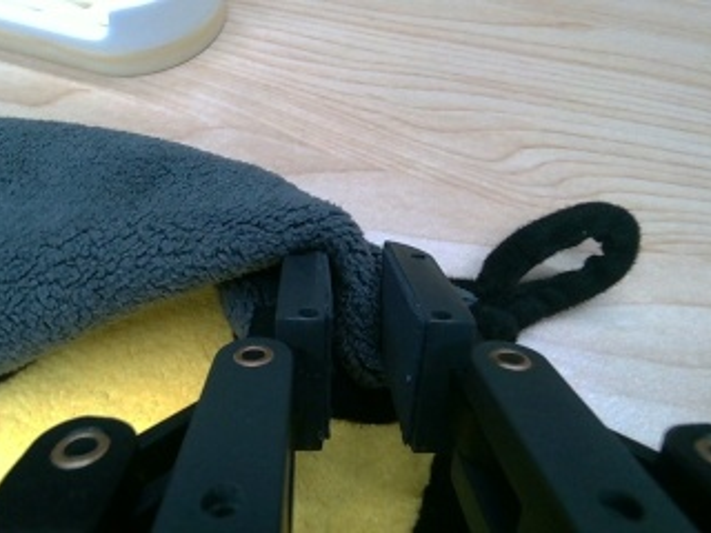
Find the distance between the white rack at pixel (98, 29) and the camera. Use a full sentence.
The camera is separated from the white rack at pixel (98, 29) by 15.2 centimeters.
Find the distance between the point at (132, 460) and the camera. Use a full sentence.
The camera is separated from the point at (132, 460) by 5.7 centimeters.
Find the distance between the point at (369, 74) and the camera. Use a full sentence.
The camera is separated from the point at (369, 74) by 17.1 centimeters.
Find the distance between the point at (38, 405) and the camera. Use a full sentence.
The camera is separated from the point at (38, 405) by 10.9 centimeters.
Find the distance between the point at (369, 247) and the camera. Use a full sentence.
The camera is separated from the point at (369, 247) by 10.8 centimeters.
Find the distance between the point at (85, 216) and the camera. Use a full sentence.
The camera is separated from the point at (85, 216) by 10.0 centimeters.
